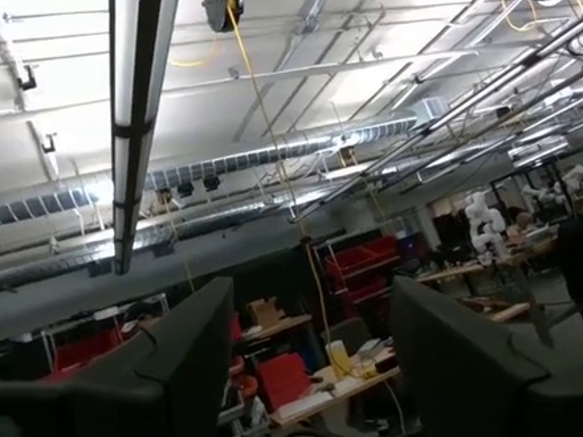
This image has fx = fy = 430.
[request] Point to the ceiling.
[reply] [240, 106]
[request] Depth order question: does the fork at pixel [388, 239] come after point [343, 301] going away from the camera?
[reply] There isn't a fork in this view.
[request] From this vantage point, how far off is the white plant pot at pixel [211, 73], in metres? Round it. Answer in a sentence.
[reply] I don't see a white plant pot.
